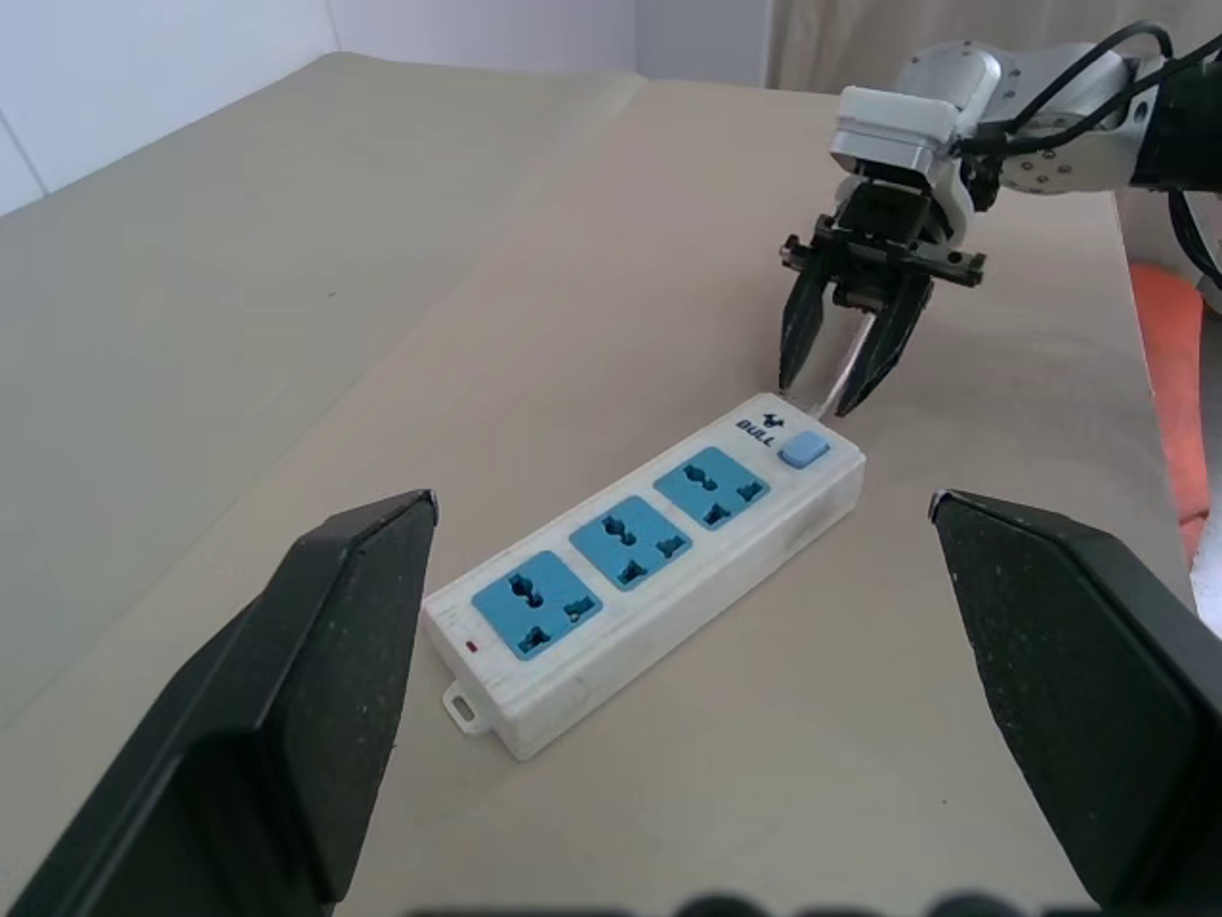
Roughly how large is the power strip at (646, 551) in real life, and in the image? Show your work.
Physical size: about 18.7 cm
Endpoints: (446, 702), (815, 425)
Size in pixels = sqrt((815 - 446)^2 + (702 - 425)^2) = 461 px
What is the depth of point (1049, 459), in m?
0.352
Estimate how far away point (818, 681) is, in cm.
27.1
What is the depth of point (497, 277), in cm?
50.0
